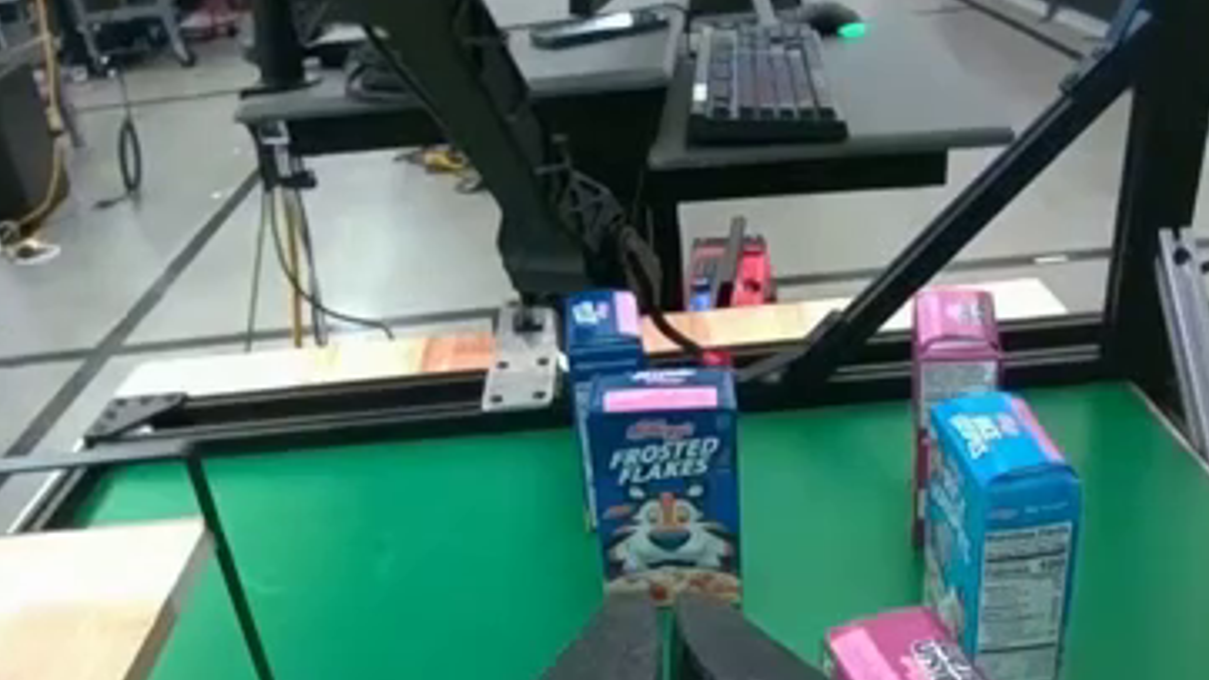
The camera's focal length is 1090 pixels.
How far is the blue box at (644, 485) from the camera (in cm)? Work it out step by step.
Physical span ≈ 7.1 cm
Endpoints: (594, 485), (738, 485)
Apparent span = 738 - 594 = 144 px
Distance from the camera = focal length × physical span / apparent span = 1090 × 7.1 / 144 = 53.7 cm
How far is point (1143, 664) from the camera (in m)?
0.500
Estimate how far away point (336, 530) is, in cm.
67.6
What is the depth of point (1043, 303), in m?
0.822
